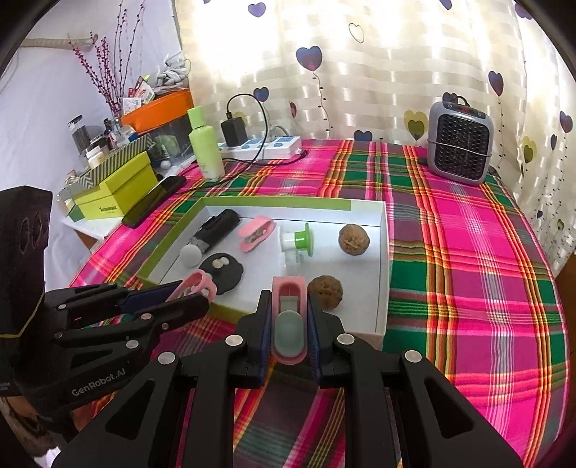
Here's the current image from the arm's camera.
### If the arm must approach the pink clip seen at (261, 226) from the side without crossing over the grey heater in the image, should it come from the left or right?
Left.

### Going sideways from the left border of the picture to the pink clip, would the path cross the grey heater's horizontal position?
No.

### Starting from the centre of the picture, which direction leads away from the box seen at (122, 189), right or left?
Right.

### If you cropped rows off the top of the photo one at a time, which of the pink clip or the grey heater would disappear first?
The grey heater.

